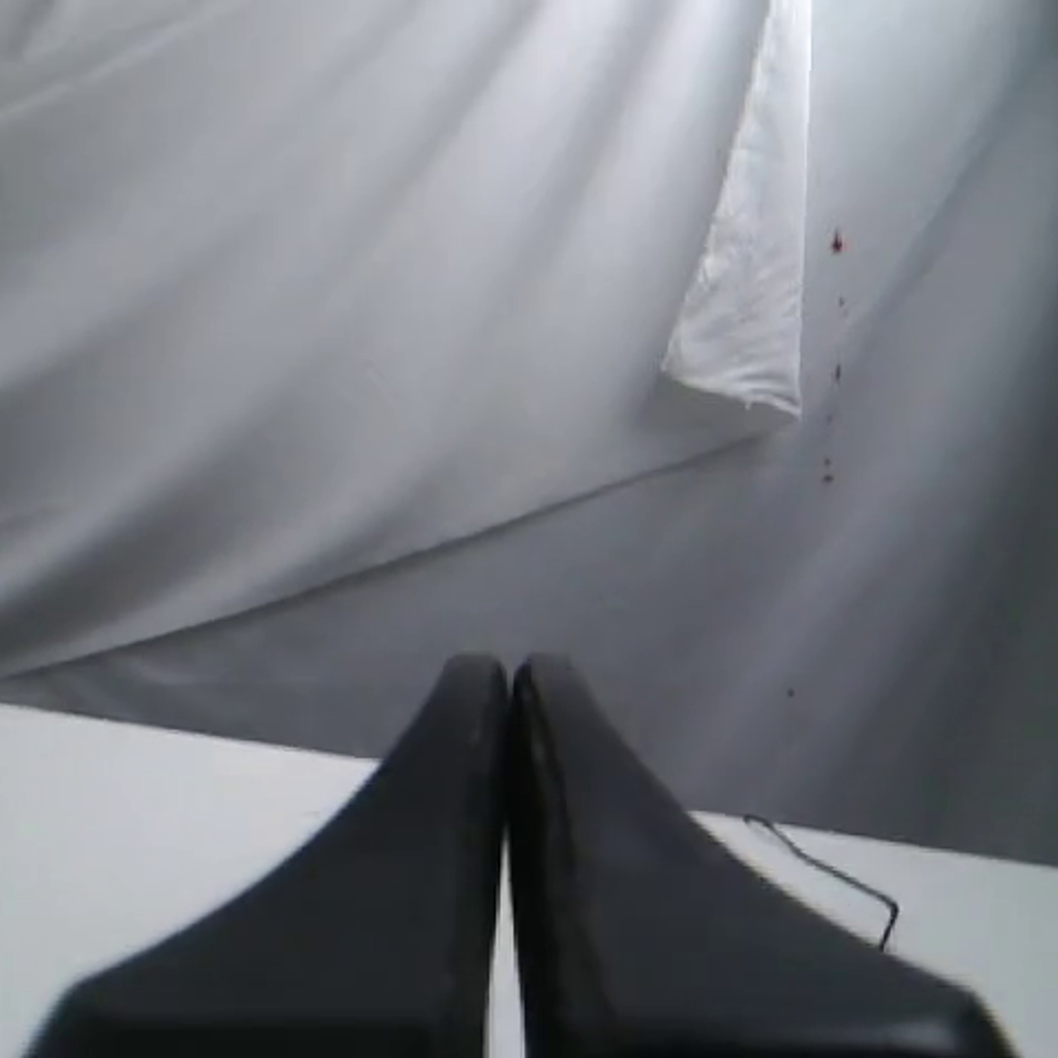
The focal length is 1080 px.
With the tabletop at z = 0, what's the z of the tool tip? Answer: I'd estimate 0.268 metres.
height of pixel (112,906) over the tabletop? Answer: Its height is 0.000 metres.
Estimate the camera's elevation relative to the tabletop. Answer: It's 0.321 metres up.
